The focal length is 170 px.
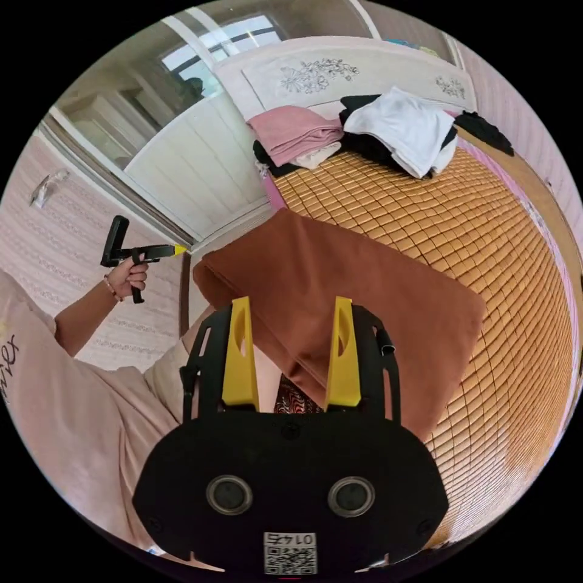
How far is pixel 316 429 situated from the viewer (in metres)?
0.04

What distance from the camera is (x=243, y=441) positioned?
0.04 m

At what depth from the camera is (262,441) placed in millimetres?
41

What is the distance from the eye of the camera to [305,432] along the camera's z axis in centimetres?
4.4

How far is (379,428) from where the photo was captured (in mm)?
43

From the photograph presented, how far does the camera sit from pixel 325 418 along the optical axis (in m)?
0.05

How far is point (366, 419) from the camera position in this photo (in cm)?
4.6

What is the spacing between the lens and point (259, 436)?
0.04m

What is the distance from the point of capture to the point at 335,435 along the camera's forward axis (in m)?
0.04
